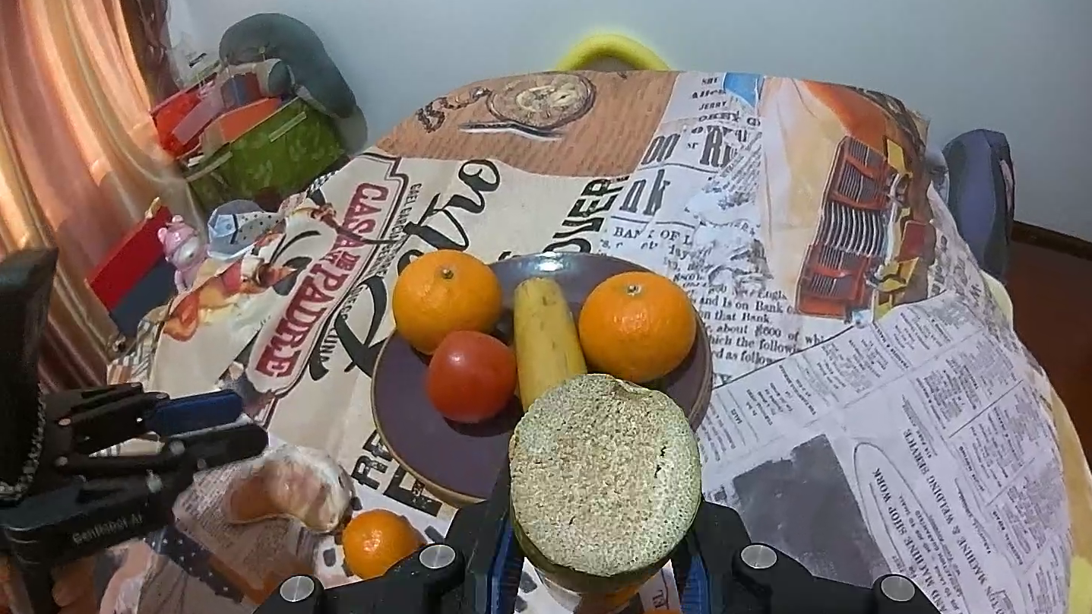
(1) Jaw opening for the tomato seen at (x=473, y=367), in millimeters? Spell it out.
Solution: forty-six millimetres
